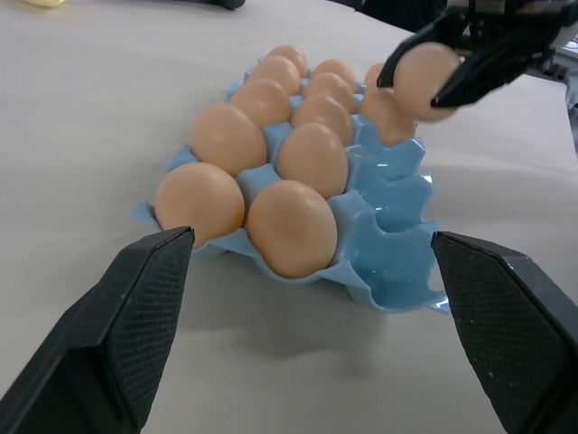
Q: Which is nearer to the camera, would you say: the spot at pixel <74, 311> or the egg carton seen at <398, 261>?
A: the spot at pixel <74, 311>
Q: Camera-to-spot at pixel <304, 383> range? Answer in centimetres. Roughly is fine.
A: ~12 cm
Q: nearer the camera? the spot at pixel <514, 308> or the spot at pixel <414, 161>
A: the spot at pixel <514, 308>
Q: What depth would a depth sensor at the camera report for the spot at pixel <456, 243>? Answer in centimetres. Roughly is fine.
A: ~9 cm
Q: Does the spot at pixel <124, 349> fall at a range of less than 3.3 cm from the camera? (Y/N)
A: N
